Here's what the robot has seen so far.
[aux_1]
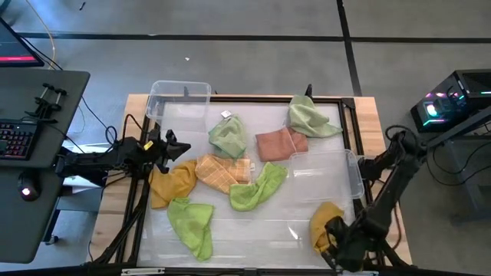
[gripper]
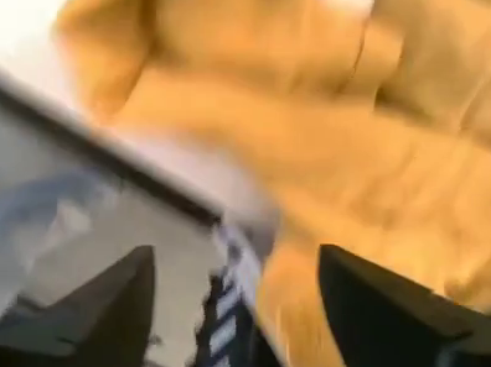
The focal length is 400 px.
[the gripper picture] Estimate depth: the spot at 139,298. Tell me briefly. The scene depth at the spot at 139,298 is 0.083 metres.
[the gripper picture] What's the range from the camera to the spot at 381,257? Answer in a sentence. The picture puts the spot at 381,257 at a depth of 0.189 metres.
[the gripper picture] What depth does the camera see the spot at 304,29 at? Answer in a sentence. The camera's distance to the spot at 304,29 comes out to 0.161 metres.
